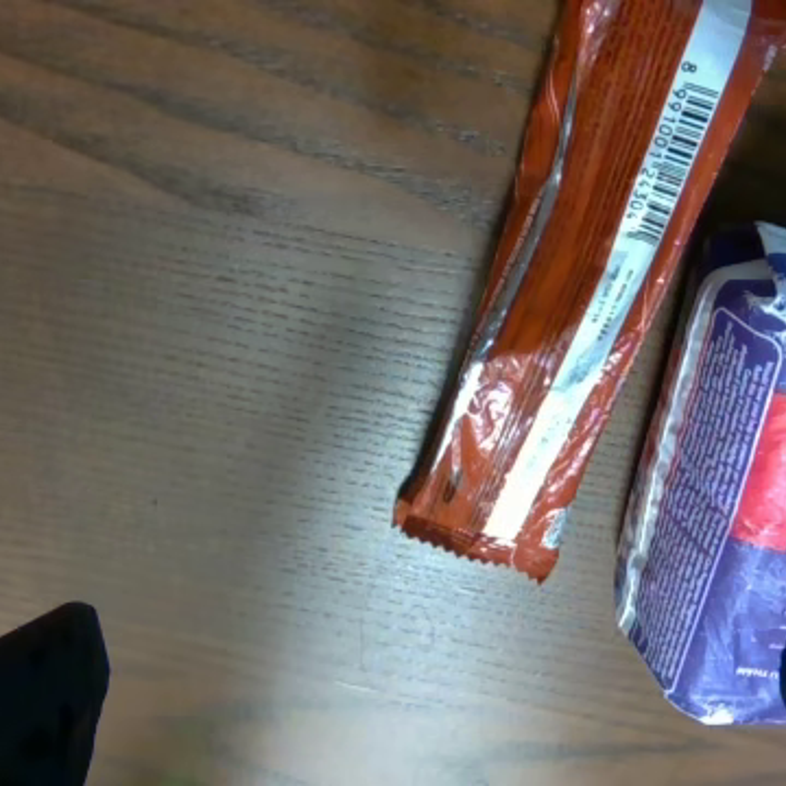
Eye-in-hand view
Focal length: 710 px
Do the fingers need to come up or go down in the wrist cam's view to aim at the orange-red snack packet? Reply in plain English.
Up, in the image.

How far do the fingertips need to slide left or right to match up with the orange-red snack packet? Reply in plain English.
Roughly 0.042 m right for the orange-red snack packet.

